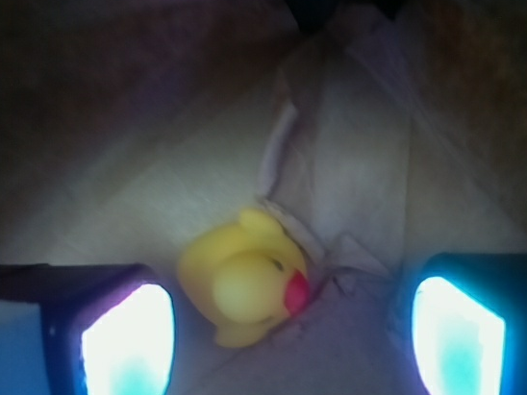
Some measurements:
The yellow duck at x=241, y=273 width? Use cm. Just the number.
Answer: 3.4
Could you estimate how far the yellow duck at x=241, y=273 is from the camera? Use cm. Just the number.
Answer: 8.8
